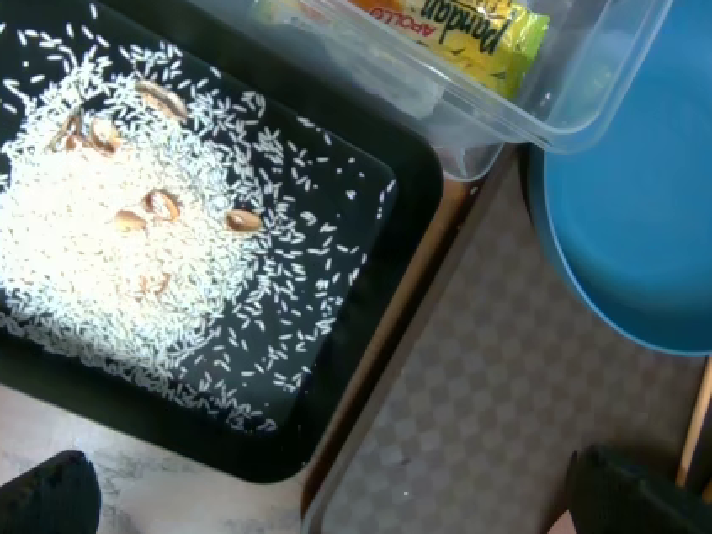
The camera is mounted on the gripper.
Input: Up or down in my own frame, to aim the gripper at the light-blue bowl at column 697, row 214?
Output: down
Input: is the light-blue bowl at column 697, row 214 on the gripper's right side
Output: yes
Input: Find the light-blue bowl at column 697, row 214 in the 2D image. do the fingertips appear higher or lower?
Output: lower
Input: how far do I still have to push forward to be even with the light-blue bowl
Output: 10.0 inches
